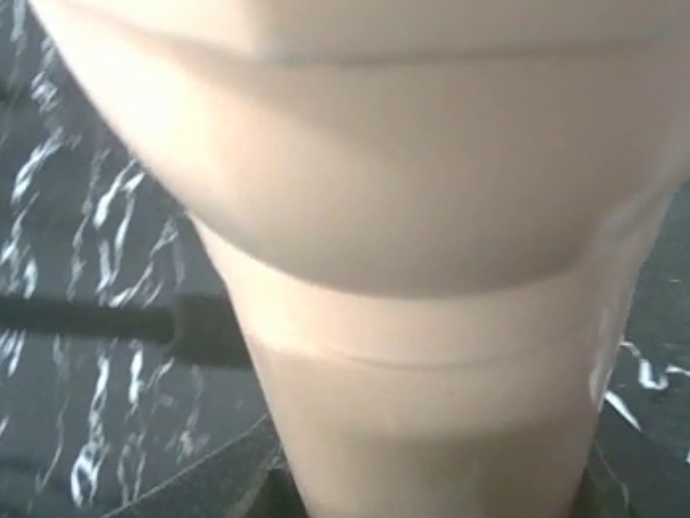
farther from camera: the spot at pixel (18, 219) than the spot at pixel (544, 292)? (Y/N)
Y
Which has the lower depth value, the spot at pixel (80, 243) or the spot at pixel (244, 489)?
the spot at pixel (244, 489)
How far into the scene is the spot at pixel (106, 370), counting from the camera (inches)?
22.0in
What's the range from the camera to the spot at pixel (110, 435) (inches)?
21.5in
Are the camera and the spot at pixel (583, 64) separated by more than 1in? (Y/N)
Y
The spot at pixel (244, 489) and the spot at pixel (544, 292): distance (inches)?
1.5in
